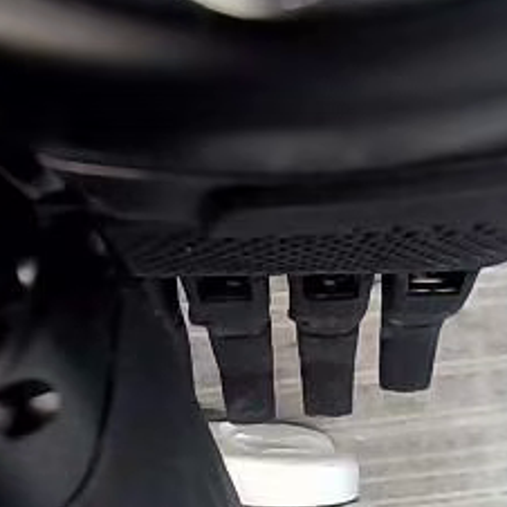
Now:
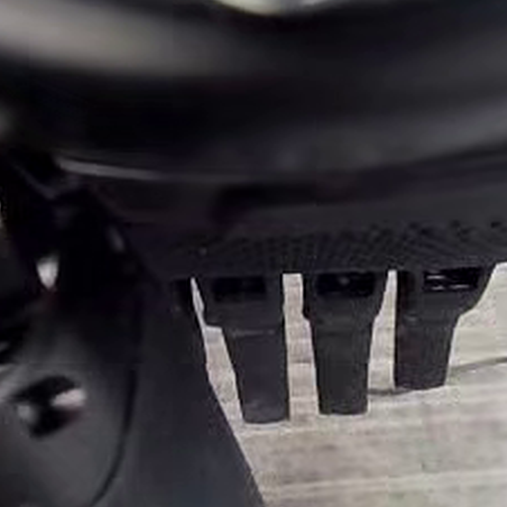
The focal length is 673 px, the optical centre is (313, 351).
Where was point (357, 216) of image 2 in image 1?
on the gripper
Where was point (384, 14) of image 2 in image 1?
on the gripper
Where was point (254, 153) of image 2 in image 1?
on the gripper
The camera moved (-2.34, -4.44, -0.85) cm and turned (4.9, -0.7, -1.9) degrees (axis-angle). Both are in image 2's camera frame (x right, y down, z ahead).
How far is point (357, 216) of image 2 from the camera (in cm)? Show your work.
In image 1: it moves with the camera, so can't triangulate
Depth by eye ~ 6.5 cm
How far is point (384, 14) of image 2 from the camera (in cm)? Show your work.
In image 1: it moves with the camera, so can't triangulate
Depth by eye ~ 4.7 cm
